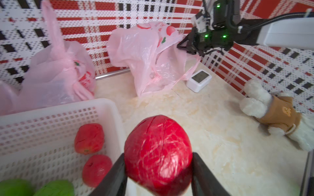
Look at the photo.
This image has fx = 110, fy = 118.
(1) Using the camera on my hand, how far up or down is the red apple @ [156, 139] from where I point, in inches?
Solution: 1.1 up
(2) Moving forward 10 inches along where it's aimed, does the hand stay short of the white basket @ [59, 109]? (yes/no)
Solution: no
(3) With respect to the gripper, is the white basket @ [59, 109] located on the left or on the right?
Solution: left
